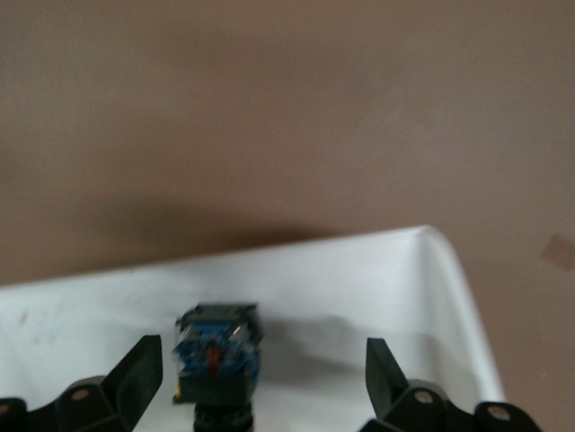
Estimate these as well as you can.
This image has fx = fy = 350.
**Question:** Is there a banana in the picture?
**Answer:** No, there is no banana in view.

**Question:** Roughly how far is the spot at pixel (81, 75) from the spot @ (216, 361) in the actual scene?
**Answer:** 11.3 inches

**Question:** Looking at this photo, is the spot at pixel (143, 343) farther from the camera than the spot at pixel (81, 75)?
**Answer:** no

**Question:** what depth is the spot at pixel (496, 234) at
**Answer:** 12.2 inches

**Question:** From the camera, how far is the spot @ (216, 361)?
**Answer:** 8.6 inches

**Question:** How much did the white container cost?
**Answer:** The photo can't show what the white container cost.

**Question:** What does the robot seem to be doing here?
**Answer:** It seems to be reaching with its open gripper into or over a white container, perhaps to pick up or put down something, though the exact task isn't clear.

